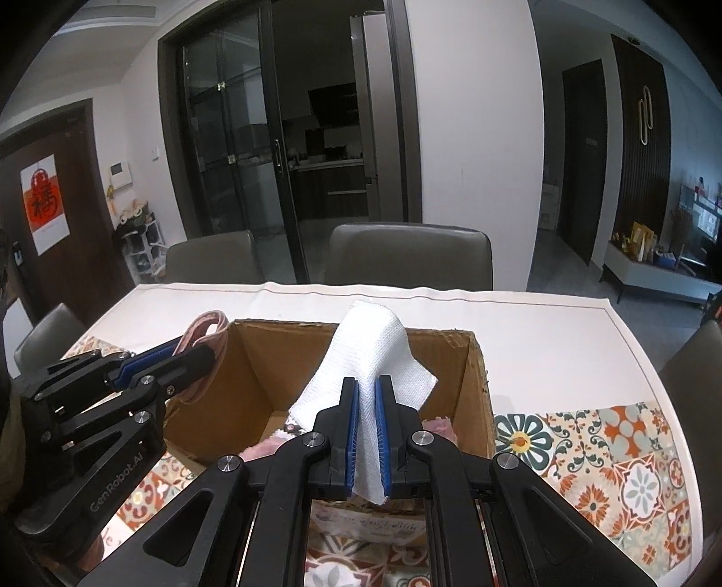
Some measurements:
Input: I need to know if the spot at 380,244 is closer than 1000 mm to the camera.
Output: Yep.
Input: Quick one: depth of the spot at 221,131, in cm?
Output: 125 cm.
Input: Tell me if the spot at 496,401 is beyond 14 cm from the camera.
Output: Yep.
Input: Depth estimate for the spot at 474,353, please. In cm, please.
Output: 20 cm.
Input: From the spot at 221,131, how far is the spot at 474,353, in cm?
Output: 181 cm.
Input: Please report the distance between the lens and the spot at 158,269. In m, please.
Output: 1.56 m.
